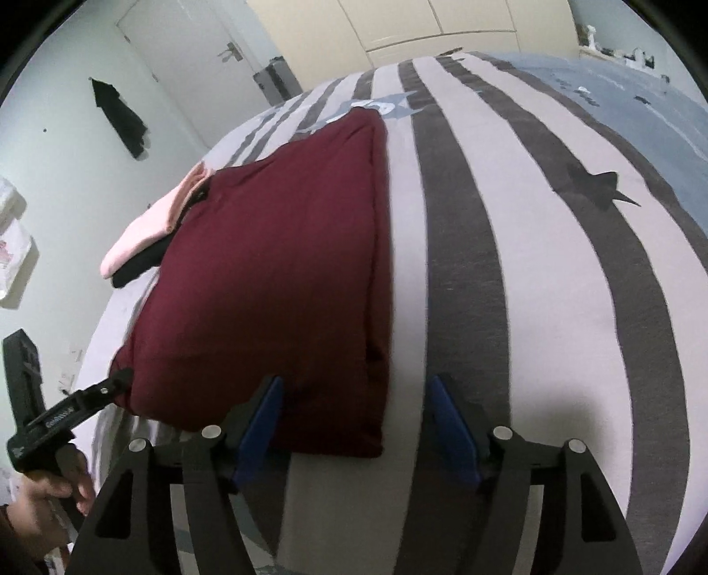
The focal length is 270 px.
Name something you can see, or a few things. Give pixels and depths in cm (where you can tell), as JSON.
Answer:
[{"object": "door", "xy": [190, 67]}, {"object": "wall", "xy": [120, 115]}, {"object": "grey case", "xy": [279, 80], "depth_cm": 109.3}]

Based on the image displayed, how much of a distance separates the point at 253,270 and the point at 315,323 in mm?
68

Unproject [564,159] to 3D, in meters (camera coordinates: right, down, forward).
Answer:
(0.169, -0.118, 0.146)

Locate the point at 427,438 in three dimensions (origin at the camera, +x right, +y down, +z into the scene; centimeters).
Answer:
(3.0, 5.4, 9.9)

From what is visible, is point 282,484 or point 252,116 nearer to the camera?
point 282,484

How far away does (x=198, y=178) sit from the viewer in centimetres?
38.0

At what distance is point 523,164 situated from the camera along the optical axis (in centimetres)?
15.9

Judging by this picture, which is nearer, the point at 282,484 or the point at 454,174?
the point at 282,484

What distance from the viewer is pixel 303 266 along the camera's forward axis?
0.532ft

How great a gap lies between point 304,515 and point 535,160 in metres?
0.275

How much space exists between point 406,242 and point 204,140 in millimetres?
2555

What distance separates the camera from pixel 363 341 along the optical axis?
0.125 meters

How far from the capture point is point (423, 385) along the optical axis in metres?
0.112

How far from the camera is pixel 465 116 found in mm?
229

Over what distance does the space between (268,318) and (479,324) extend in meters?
0.111

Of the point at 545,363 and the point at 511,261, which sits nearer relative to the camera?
the point at 545,363

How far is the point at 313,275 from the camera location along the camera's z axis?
0.510ft

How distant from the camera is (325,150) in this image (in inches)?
10.06
